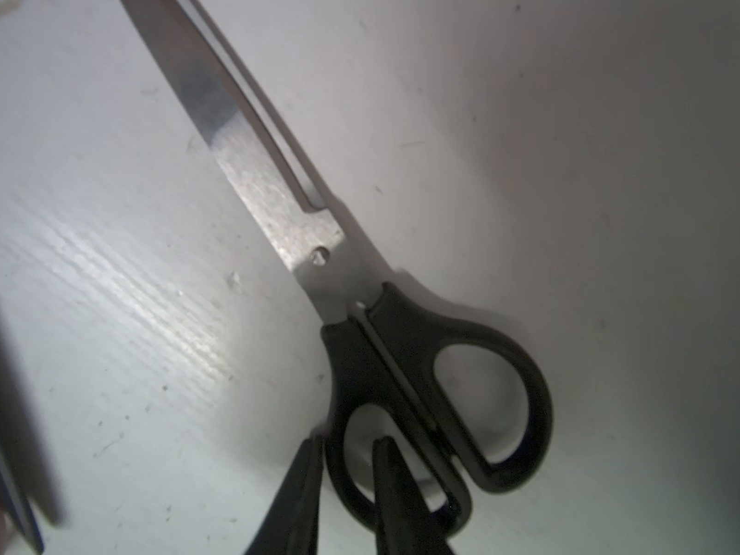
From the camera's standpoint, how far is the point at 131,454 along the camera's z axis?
0.082 metres

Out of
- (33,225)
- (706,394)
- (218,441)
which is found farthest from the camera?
(706,394)

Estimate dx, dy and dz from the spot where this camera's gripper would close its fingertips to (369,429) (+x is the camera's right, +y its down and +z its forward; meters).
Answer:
(0.007, -0.007, -0.001)

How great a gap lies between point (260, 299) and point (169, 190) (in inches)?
1.27

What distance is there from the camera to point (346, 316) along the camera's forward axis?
0.083 metres

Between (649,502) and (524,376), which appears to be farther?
(649,502)

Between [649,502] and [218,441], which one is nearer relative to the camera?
[218,441]

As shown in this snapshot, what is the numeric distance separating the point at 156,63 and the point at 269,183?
0.033 m

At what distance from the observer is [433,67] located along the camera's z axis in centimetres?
7.5

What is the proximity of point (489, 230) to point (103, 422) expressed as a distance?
11.5 centimetres

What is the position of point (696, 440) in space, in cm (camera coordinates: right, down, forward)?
(11.6, 5.4, 12.3)

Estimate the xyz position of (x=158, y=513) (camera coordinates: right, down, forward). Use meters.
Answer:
(-0.063, 0.066, 0.088)

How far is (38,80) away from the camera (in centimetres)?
5.9

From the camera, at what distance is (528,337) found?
0.322 feet

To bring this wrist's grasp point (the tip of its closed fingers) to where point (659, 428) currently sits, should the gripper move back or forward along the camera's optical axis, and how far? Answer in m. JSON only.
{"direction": "forward", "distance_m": 0.022}

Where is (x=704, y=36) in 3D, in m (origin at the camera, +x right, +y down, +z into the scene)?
(0.085, -0.057, 0.087)

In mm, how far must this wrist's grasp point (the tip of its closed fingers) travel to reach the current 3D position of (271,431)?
24

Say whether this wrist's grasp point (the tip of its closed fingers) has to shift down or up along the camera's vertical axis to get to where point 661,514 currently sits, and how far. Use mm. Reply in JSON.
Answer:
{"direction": "down", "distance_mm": 34}

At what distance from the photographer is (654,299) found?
10.4cm

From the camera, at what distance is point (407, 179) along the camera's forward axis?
0.080 m

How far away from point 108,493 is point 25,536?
0.85 inches

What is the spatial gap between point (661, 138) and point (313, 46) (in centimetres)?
9.5

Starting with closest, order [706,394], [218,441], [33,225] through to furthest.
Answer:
1. [33,225]
2. [218,441]
3. [706,394]

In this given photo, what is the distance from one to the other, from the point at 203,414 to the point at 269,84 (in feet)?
0.268

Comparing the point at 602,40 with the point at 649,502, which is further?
the point at 649,502

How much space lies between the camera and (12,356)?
2.74 inches

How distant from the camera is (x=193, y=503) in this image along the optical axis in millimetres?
89
